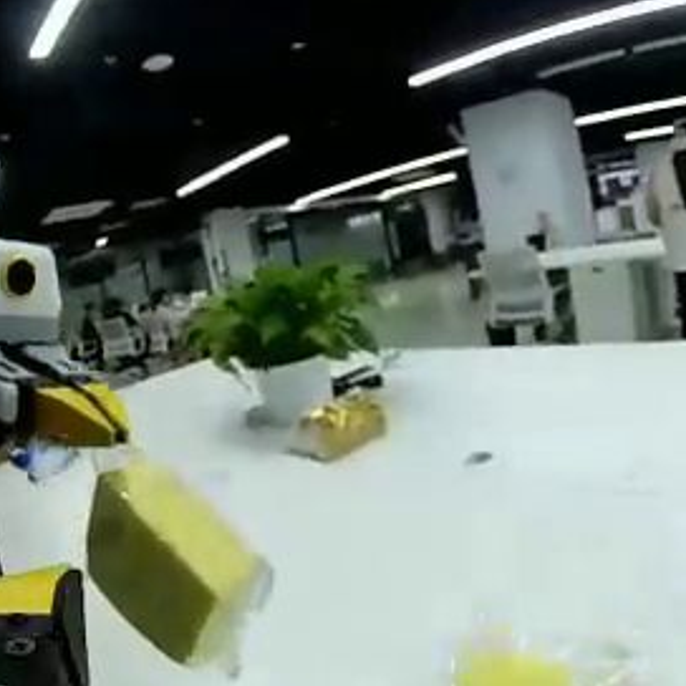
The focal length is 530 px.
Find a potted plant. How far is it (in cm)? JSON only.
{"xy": [293, 319], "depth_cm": 94.7}
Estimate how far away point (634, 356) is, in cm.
100.8
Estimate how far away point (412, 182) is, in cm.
588.7
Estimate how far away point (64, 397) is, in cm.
22.2
